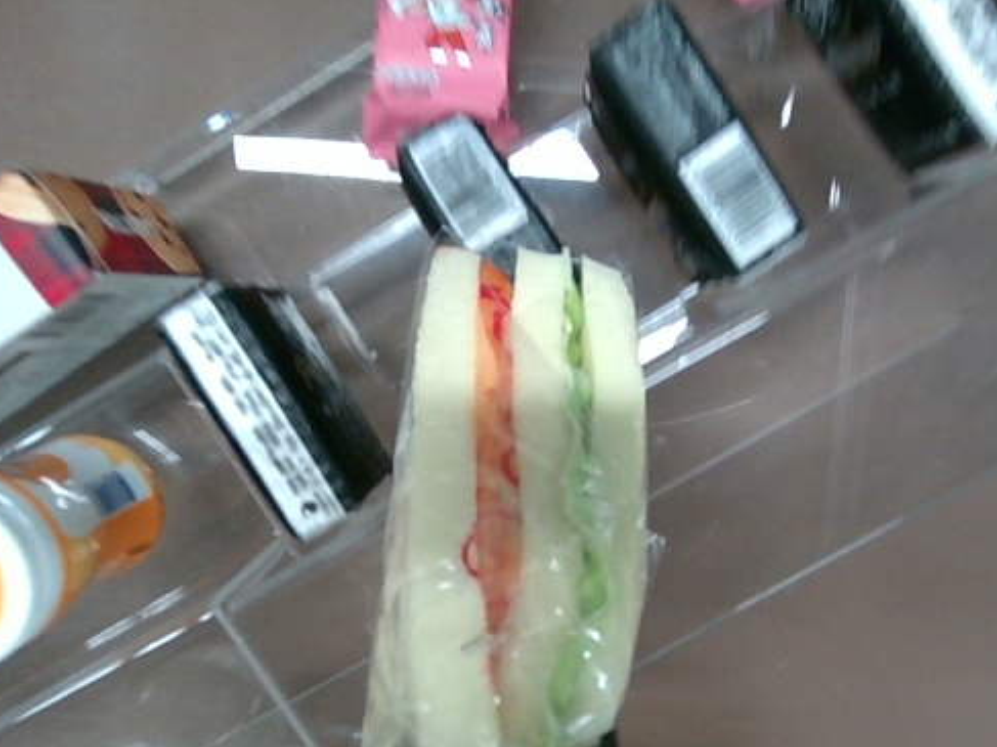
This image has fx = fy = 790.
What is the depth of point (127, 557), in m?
0.26
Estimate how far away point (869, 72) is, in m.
0.23
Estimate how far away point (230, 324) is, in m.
0.22
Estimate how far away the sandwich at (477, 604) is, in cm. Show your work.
Real span: about 4.2 cm
Endpoints: (383, 593), (638, 623)
Apparent span = sqrt((638 - 383)^2 + (623 - 593)^2) = 257 px
Distance from the camera = focal length * real span / apparent span = 790 * 4.2 / 257 = 12.9 cm
